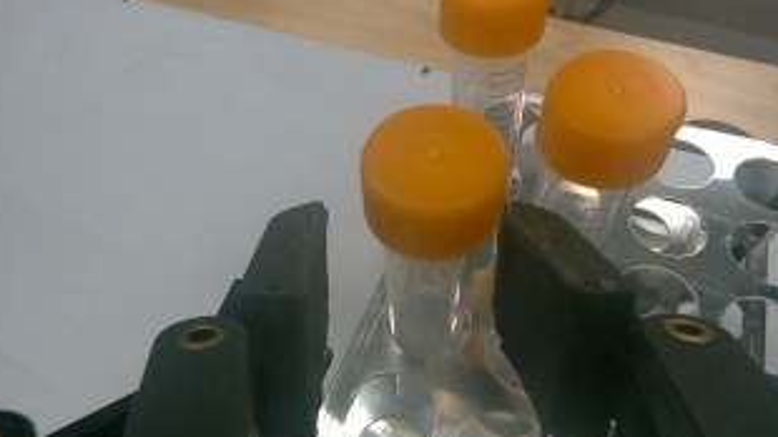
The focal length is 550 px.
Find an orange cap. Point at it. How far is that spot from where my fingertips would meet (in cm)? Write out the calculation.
Where the fingertips would meet: at (416, 285), depth ≈ 11.2 cm
Orange cap: at (435, 161), depth ≈ 7.4 cm
Ahead = object depth − fingertip depth = 7.4 − 11.2 = -3.8 cm
Right of the fingertips ≈ 0.0 cm
Down from the fingertips ≈ -1.9 cm
Total distance = √(ahead² + right² + down²) = √((-3.8)² + 0.0² + (-1.9)²) = 4.2 cm
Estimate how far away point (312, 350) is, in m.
0.08
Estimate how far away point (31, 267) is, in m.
0.23
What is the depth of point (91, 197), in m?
0.25
